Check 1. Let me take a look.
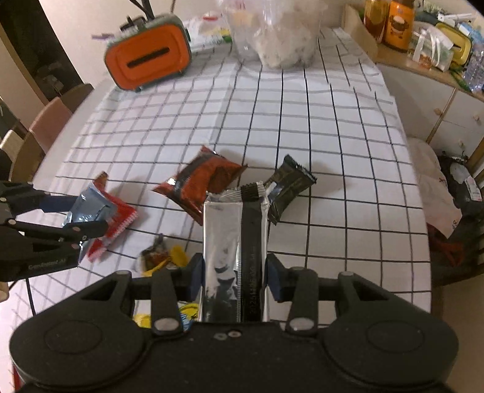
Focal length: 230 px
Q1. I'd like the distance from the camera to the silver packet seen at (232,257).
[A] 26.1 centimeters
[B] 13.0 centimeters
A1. B

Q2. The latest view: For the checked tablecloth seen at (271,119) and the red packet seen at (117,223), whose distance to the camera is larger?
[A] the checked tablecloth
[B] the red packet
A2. A

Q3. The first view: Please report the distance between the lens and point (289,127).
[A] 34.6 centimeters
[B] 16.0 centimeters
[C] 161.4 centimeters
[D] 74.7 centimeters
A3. A

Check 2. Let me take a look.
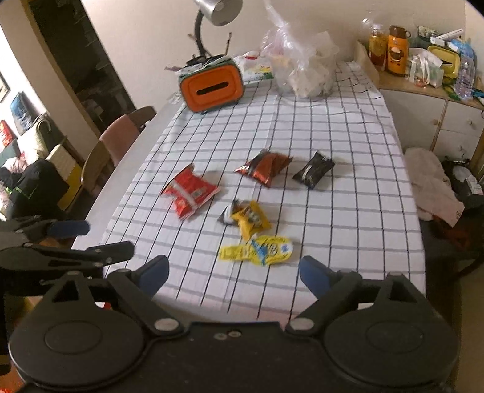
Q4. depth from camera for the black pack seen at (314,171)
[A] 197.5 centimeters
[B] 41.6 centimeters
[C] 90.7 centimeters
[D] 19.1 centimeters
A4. B

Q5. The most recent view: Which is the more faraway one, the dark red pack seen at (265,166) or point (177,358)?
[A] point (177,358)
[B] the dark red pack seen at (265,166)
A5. B

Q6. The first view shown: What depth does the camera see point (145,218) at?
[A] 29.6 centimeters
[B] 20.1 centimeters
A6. A

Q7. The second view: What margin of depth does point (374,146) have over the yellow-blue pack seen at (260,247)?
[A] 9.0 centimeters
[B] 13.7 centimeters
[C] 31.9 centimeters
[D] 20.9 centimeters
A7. A

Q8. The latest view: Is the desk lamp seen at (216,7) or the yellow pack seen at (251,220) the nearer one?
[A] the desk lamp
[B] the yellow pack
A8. B

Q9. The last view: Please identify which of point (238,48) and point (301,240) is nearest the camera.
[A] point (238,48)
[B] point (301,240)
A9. B

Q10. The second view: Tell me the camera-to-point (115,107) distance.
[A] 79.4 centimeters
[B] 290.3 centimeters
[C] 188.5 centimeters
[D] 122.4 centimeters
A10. B

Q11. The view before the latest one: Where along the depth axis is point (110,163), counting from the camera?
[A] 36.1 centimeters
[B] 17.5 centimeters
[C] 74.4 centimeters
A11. A

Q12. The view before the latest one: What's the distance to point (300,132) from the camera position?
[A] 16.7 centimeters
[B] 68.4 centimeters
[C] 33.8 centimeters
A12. C

